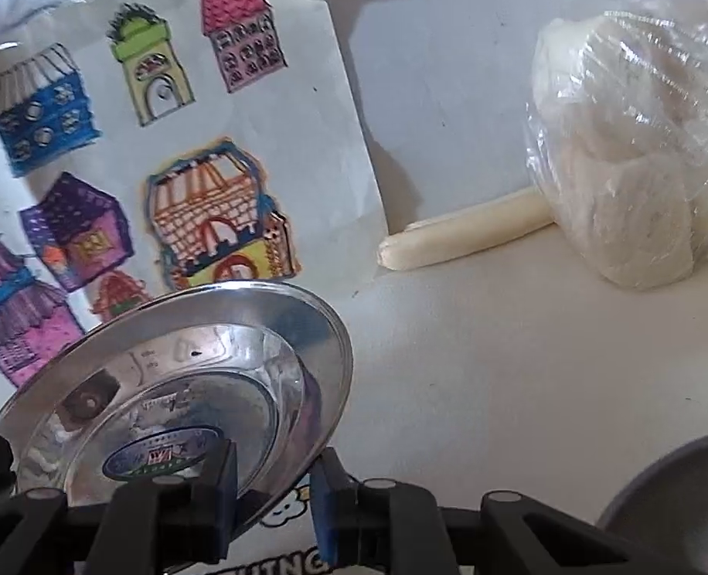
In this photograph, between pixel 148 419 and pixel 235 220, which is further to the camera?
pixel 235 220

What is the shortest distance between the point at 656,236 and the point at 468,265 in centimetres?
11.7

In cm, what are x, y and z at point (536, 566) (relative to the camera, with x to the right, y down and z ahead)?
(2.5, 3.6, 6.7)

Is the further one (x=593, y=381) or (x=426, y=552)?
(x=593, y=381)

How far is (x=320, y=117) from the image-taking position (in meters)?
0.32

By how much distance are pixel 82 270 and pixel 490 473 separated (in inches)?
10.10

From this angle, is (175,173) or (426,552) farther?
(175,173)

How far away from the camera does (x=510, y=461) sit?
23.2 cm

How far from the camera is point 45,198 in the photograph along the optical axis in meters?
0.29

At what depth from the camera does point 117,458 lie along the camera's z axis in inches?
6.99

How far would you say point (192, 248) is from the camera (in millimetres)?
335

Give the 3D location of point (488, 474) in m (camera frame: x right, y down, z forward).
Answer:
(0.059, 0.078, 0.229)

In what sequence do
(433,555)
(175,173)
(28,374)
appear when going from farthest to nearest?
(28,374), (175,173), (433,555)

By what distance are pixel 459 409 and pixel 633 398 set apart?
0.08 metres

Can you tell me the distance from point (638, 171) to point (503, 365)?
119 millimetres

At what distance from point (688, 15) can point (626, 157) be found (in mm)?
80

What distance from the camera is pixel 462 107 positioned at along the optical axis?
0.34 m

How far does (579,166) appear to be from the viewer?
27.3cm

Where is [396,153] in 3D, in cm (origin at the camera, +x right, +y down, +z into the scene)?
(2.7, -8.1, 34.3)

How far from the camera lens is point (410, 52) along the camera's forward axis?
314 millimetres

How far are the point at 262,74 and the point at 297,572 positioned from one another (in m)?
0.25

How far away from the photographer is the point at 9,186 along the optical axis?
28.3cm

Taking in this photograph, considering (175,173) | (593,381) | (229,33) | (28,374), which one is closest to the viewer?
(593,381)
